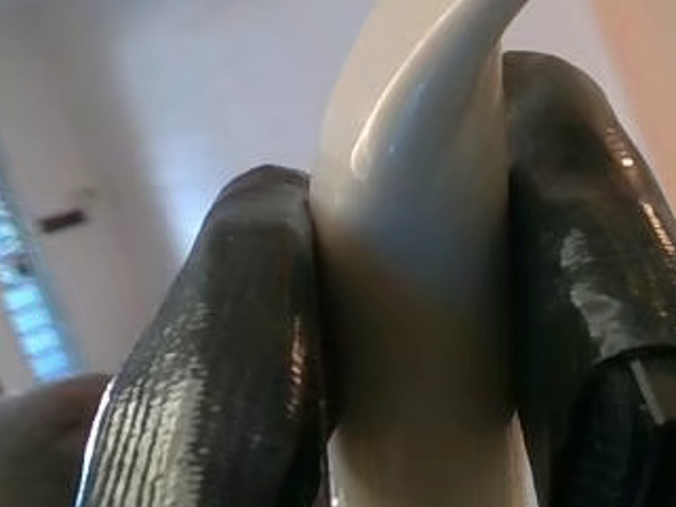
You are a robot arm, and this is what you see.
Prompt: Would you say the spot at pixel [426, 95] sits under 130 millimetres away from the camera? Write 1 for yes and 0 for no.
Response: 1

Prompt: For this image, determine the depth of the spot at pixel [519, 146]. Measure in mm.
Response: 76

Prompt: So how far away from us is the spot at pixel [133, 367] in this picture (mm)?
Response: 64

